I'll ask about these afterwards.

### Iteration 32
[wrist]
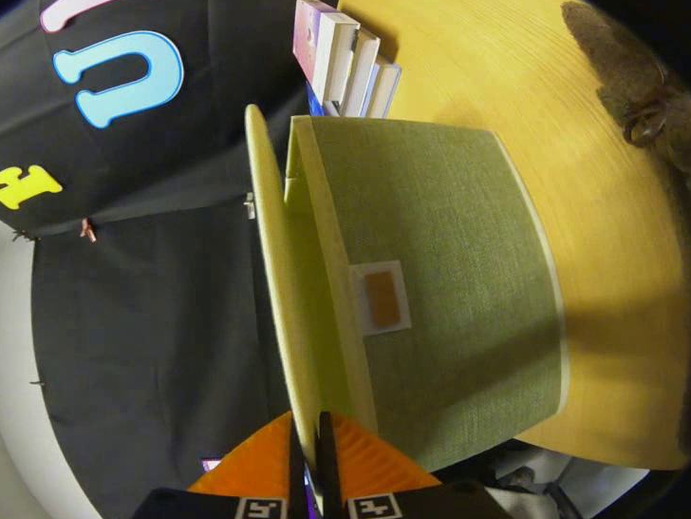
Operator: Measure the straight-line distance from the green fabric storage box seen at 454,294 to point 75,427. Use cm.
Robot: approx. 135.1 centimeters
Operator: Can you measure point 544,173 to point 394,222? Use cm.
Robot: approx. 13.9 centimeters
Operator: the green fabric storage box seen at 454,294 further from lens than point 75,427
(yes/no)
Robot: no
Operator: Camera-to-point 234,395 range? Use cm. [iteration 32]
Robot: approx. 86.4 centimeters

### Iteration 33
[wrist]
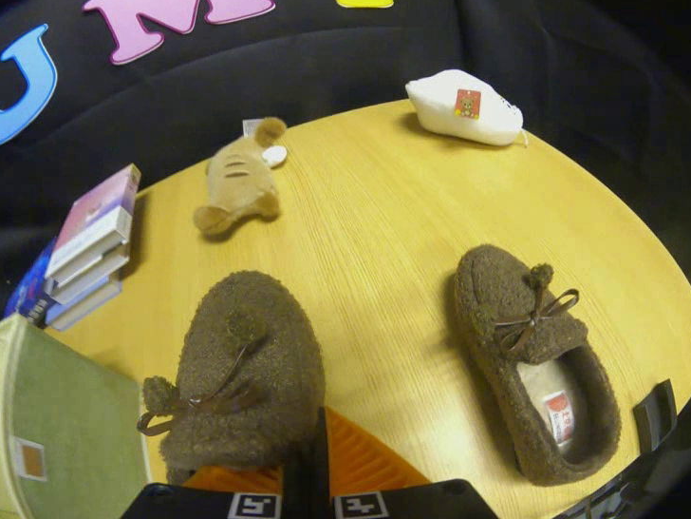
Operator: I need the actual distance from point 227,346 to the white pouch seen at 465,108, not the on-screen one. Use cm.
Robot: approx. 44.1 centimeters
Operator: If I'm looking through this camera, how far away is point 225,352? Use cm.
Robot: approx. 12.6 centimeters
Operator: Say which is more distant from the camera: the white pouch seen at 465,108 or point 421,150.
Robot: point 421,150

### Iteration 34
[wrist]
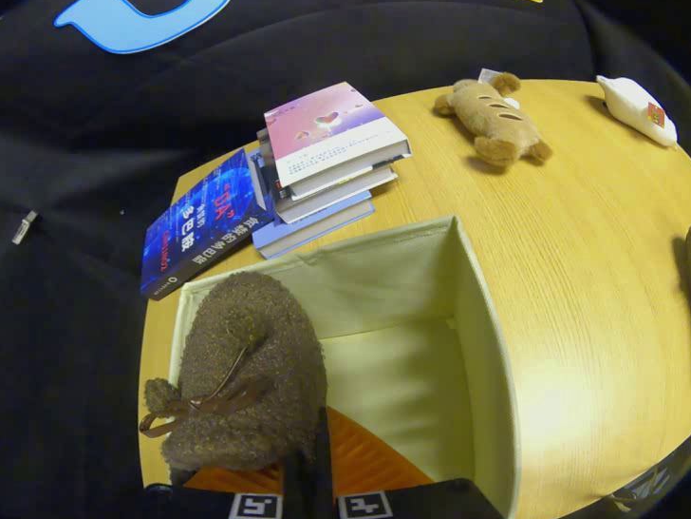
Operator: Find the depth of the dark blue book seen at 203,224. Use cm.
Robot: approx. 43.6 centimeters

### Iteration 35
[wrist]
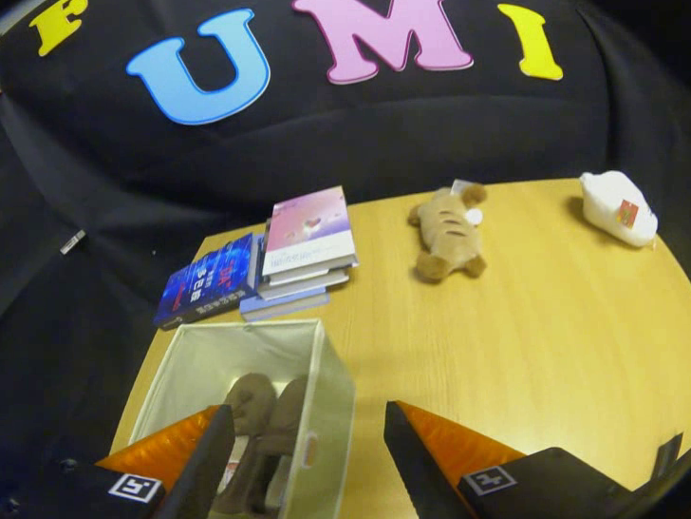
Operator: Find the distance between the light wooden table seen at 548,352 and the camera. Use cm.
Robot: approx. 35.3 centimeters
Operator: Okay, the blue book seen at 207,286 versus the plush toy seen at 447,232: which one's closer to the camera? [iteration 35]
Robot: the plush toy
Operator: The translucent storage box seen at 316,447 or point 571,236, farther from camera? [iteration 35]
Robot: point 571,236
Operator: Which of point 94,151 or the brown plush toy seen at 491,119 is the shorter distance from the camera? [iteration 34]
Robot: the brown plush toy seen at 491,119
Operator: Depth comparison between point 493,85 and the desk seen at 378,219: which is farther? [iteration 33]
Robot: point 493,85
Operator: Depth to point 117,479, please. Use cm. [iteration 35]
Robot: approx. 4.9 centimeters
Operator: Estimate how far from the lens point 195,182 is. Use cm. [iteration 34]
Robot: approx. 65.7 centimeters
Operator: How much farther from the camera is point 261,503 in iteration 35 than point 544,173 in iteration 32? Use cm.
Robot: 4.8 centimeters
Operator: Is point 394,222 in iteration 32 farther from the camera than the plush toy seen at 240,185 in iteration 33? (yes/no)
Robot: no
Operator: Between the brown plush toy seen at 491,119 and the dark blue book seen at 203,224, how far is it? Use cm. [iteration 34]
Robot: approx. 45.9 centimeters
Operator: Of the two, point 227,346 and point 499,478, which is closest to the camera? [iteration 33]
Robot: point 227,346
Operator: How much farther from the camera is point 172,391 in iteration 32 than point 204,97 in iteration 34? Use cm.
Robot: 29.1 centimeters
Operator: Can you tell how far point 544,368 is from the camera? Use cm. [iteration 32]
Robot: approx. 17.5 centimeters
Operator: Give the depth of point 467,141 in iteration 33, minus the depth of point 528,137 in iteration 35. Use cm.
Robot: -20.6 centimeters
